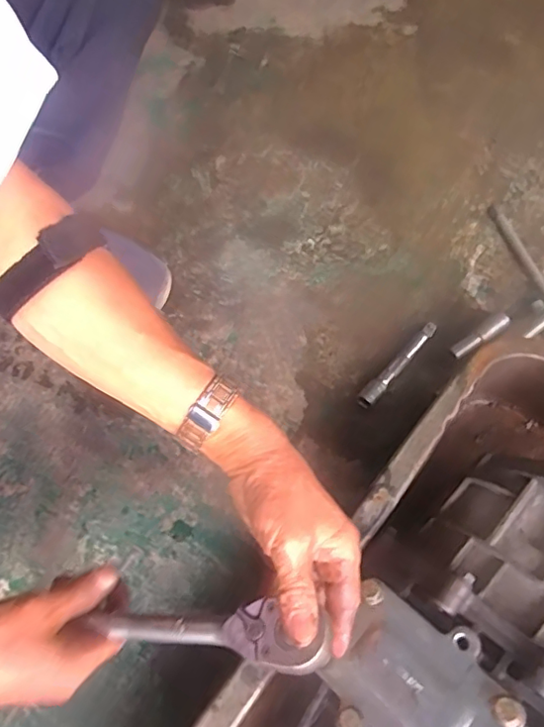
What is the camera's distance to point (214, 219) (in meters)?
0.68

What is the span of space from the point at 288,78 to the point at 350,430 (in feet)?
1.66

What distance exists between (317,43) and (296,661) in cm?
78.5

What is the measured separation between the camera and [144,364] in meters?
0.34

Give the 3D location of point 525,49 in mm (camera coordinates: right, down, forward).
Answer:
(368, -456, 804)

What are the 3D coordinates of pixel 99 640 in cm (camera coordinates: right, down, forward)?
(-11.5, 18.4, 36.9)

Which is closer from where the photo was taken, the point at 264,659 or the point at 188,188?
the point at 264,659

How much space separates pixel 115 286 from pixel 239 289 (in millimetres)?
311

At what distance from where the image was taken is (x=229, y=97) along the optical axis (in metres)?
0.75

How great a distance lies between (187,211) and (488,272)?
14.61 inches

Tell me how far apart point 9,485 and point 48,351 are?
27.1cm

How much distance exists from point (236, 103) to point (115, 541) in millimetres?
570

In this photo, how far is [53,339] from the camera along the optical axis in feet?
1.10

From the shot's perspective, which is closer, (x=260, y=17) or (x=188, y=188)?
(x=188, y=188)

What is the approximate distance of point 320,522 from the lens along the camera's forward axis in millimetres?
332

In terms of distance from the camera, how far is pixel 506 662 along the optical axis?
360 mm

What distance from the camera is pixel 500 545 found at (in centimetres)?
40.7

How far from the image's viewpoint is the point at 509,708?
32.3 cm

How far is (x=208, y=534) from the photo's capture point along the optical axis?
1.783 feet

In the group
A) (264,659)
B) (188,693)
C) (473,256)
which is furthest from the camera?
(473,256)

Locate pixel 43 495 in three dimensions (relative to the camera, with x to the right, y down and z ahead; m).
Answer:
(-0.229, 0.132, 0.555)

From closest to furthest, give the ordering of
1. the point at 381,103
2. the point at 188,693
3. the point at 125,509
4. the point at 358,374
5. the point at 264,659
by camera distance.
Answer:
1. the point at 264,659
2. the point at 188,693
3. the point at 125,509
4. the point at 358,374
5. the point at 381,103

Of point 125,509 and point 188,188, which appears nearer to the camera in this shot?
point 125,509
